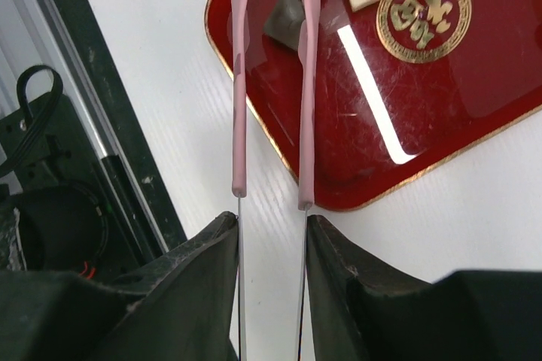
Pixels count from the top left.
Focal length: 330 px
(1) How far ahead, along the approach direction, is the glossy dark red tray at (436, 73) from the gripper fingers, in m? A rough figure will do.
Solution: 0.10 m
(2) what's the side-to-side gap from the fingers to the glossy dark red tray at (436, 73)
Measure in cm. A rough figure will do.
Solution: 10 cm to the right
